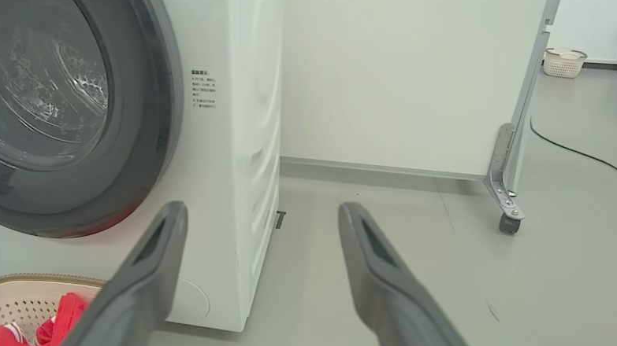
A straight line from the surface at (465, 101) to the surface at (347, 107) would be 30.4 cm long.
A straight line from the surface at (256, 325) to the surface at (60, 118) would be 46.2 cm long.
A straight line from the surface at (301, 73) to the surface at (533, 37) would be 57.4 cm long.
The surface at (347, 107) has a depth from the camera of 110.7 cm.
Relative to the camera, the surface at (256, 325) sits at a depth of 65.0 cm.
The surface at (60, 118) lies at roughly 51.5 cm from the camera.
